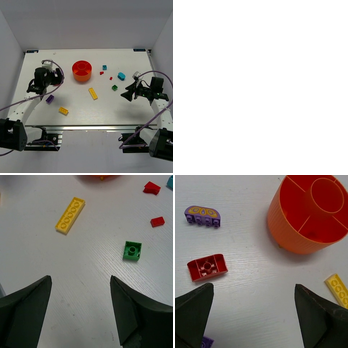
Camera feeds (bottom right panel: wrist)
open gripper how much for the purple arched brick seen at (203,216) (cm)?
3.4 centimetres
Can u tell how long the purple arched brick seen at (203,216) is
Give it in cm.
6.3 centimetres
